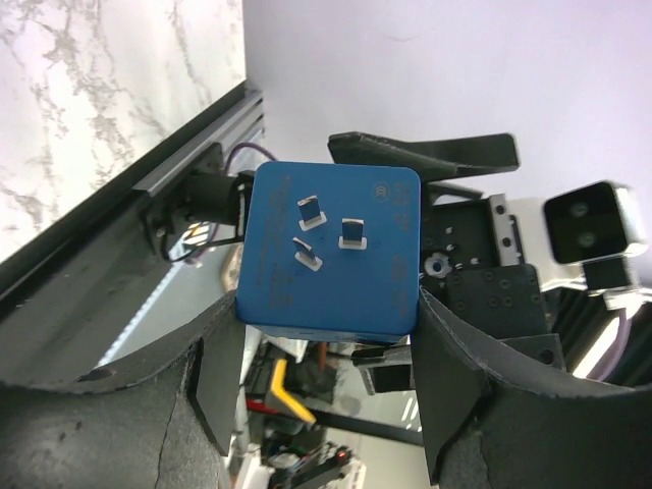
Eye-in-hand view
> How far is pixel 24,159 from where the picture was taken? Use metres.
0.275 metres
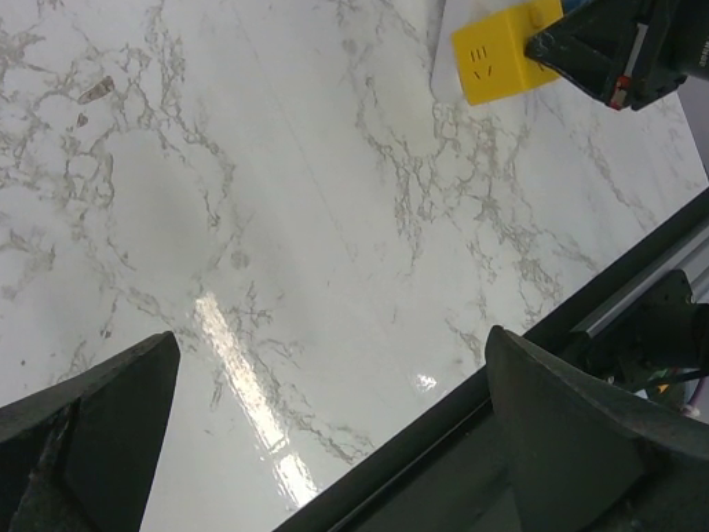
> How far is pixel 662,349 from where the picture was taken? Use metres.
0.518 metres
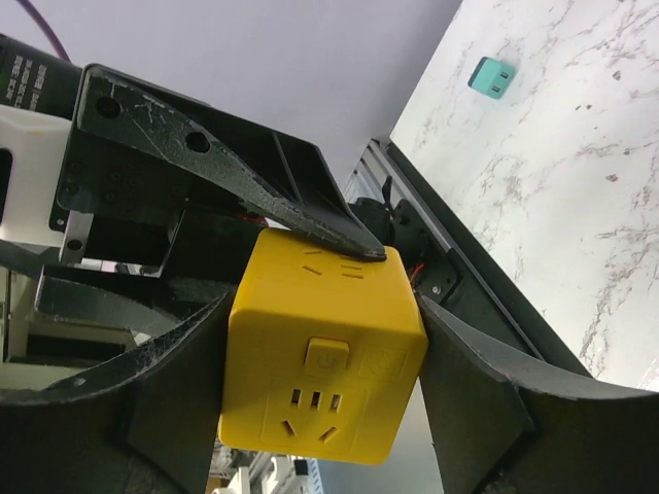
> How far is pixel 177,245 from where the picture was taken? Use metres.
0.199 metres
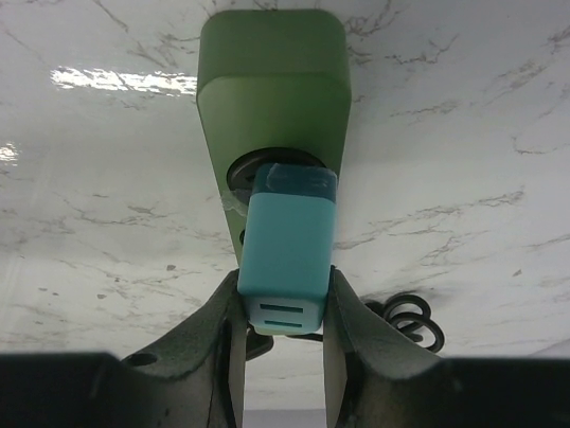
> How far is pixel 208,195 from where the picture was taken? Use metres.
0.210 metres
